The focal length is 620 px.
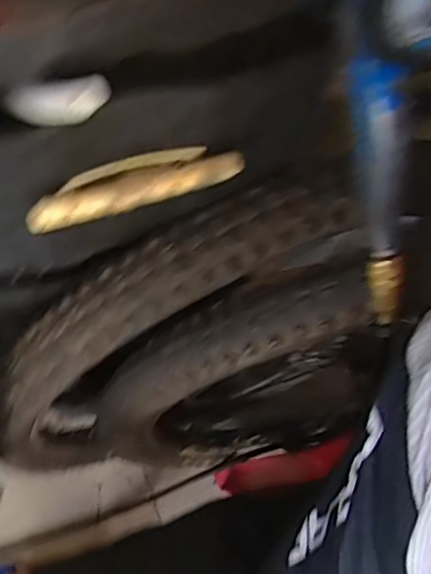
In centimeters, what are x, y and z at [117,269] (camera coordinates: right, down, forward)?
(-8.1, -1.4, 50.4)

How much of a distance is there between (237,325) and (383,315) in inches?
4.63

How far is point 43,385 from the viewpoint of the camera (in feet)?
1.761

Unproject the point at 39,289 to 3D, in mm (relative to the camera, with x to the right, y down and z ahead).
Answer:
(-159, 2, 544)

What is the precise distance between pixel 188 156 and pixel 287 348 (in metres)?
0.182

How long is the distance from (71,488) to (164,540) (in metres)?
0.487

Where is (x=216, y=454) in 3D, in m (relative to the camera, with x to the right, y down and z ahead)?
(0.002, 0.262, 0.950)

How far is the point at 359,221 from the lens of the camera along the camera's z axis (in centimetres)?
51.2

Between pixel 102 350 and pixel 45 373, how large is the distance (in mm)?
59

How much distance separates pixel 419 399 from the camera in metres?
0.279

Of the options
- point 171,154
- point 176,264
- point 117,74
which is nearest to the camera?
point 117,74

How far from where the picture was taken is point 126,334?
50.9 centimetres

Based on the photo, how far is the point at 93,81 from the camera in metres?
0.323

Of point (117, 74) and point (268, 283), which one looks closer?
point (117, 74)

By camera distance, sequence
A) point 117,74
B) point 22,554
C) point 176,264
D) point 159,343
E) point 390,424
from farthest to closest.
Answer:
point 22,554 > point 159,343 > point 176,264 > point 117,74 > point 390,424

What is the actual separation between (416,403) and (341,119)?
0.993 ft

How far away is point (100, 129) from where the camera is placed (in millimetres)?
385

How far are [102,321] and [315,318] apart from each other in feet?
0.565

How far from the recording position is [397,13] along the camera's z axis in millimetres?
310

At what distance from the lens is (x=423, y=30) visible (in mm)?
317

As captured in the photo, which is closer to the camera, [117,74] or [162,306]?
[117,74]

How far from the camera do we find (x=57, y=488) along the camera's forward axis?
3.290 feet

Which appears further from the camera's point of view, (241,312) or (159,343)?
(159,343)
